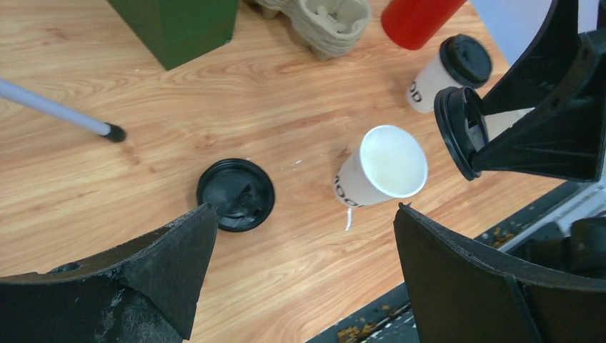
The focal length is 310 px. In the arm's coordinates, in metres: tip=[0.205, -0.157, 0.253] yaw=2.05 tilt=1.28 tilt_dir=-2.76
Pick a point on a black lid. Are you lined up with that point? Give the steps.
Black lid: at (234, 184)
Going straight down, the gripper lands at: (241, 261)
Gap right in the image ≈ -0.017 m
Gap up in the image ≈ 0.090 m
Image right, in the arm's axes = (cos(yaw), sin(yaw)) = (cos(2.05), sin(2.05)) = (-0.461, 0.887)
Image up, in the arm's axes = (-sin(yaw), cos(yaw)) = (-0.887, -0.461)
Move = gap right · image right + gap up · image up = -0.017 · (-0.461, 0.887) + 0.090 · (-0.887, -0.461) = (-0.072, -0.057) m
New position = tip + move = (0.205, -0.157) + (-0.072, -0.057) = (0.133, -0.214) m
Distance to move = √((-0.072)² + (-0.057)²) = 0.092 m
Lined up (within 0.02 m)? 0.092 ≥ 0.02, so no
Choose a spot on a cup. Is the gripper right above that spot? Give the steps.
Cup: at (459, 67)
Going straight down, the gripper lands at: (241, 261)
Gap right in the image ≈ 0.269 m
Gap up in the image ≈ 0.266 m
Image right, in the arm's axes = (cos(yaw), sin(yaw)) = (cos(2.05), sin(2.05)) = (-0.461, 0.887)
Image up, in the arm's axes = (-sin(yaw), cos(yaw)) = (-0.887, -0.461)
Move = gap right · image right + gap up · image up = 0.269 · (-0.461, 0.887) + 0.266 · (-0.887, -0.461) = (-0.360, 0.116) m
New position = tip + move = (0.205, -0.157) + (-0.360, 0.116) = (-0.155, -0.041) m
Distance to move = √((-0.360)² + 0.116²) = 0.378 m
Lined up (within 0.02 m)? 0.378 ≥ 0.02, so no
